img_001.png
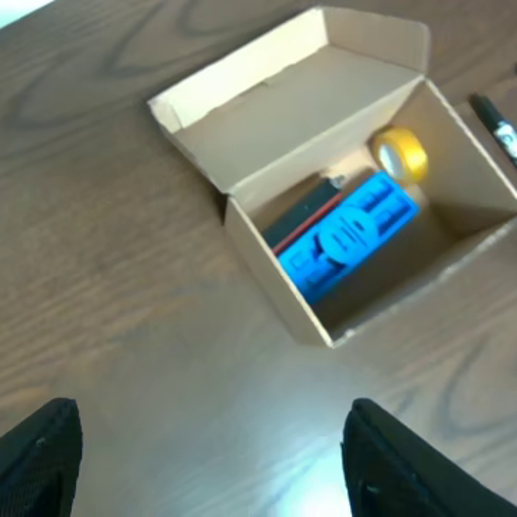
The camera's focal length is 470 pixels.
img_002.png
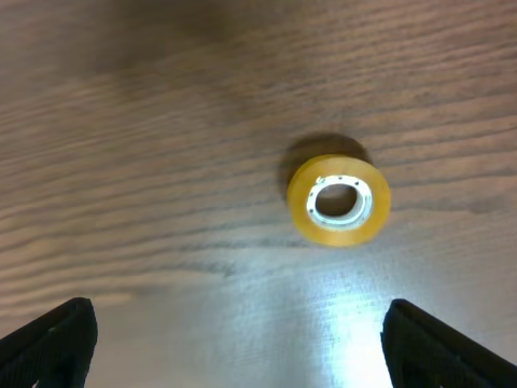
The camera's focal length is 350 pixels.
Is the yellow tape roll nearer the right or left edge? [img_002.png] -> right
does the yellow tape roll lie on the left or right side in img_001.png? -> right
